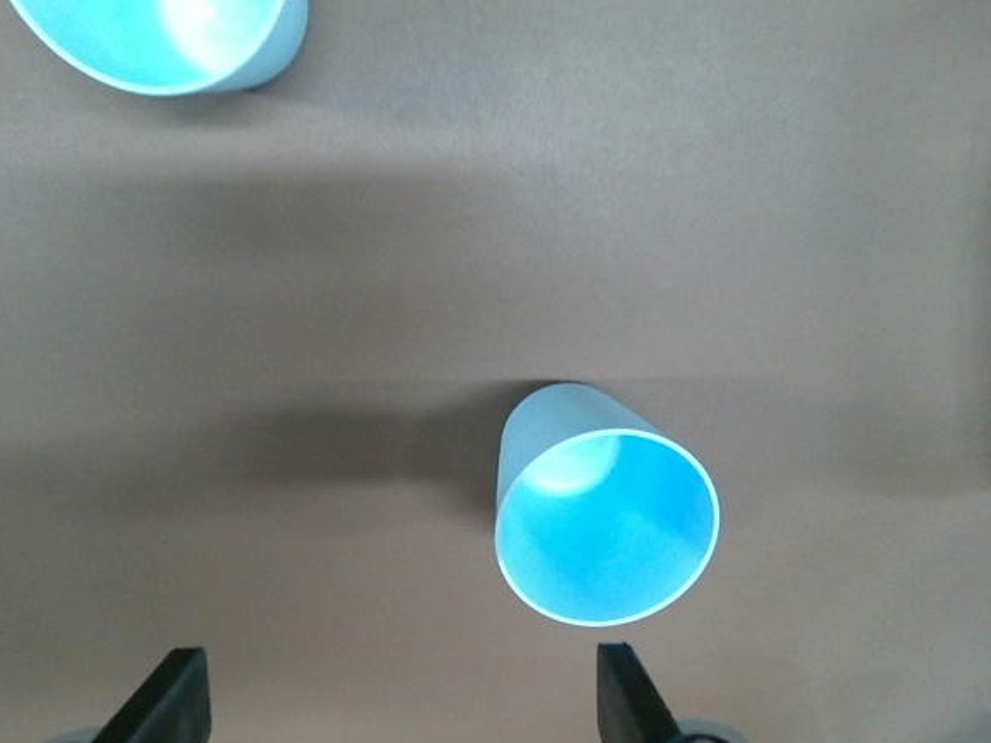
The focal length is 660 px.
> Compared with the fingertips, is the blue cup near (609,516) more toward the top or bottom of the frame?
The blue cup near (609,516) is closer to the top edge than the fingertips.
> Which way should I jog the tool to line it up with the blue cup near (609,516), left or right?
Confirmed: right.
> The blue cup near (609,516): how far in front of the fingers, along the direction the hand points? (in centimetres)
12.1 cm along the approach axis.
